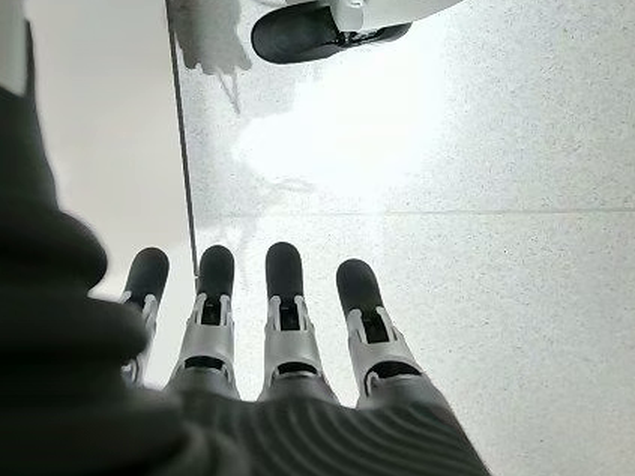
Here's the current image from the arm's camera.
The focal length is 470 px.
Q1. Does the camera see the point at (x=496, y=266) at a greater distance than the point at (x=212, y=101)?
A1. Yes.

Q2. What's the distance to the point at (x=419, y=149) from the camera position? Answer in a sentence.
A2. It's 62 cm away.

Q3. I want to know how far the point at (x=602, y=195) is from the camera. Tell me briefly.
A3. 66 cm or so.

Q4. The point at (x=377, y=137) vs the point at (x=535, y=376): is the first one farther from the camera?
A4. No.

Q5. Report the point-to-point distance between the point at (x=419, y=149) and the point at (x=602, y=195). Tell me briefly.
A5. Just about 22 cm.

